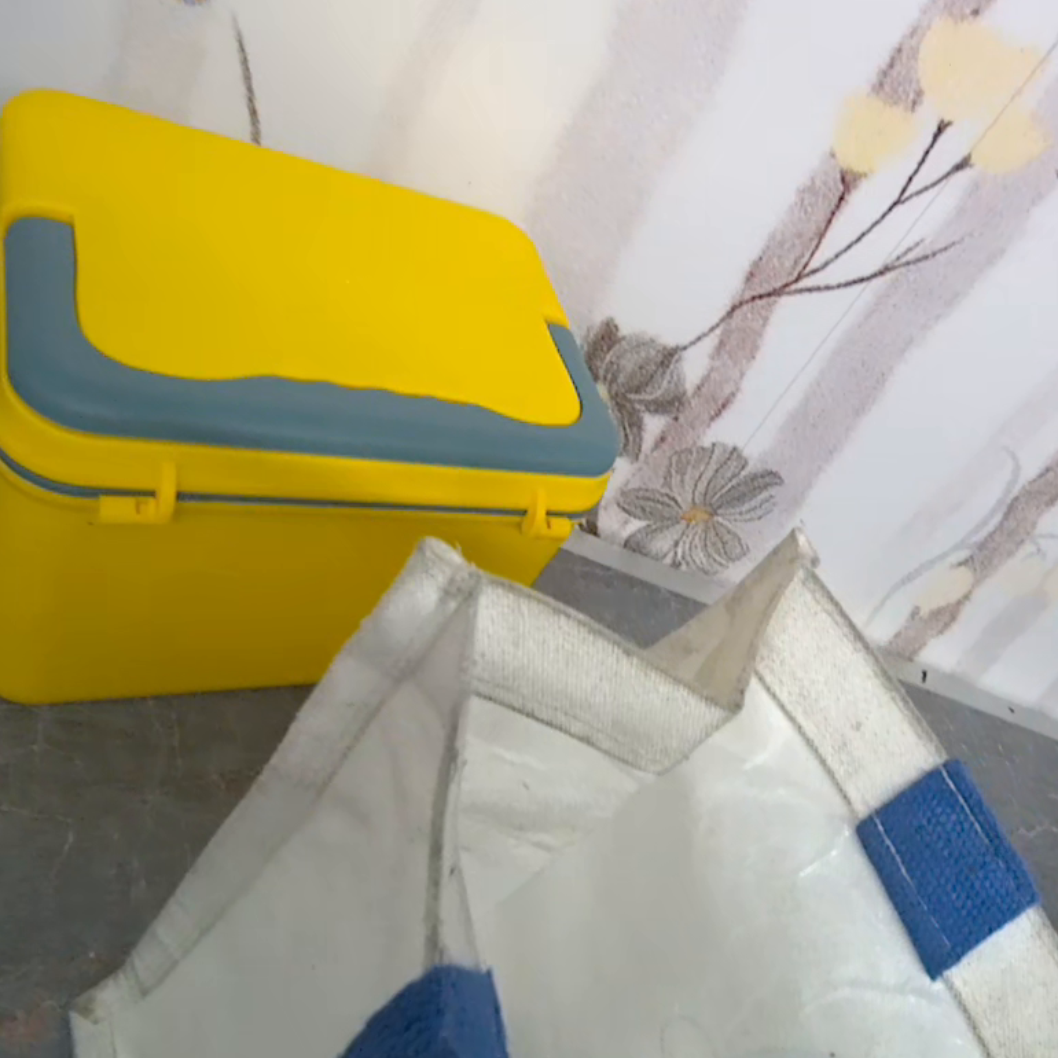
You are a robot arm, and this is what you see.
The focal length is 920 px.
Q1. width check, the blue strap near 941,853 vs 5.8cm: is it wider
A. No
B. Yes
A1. A.

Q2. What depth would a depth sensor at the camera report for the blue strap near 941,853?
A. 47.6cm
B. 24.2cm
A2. B.

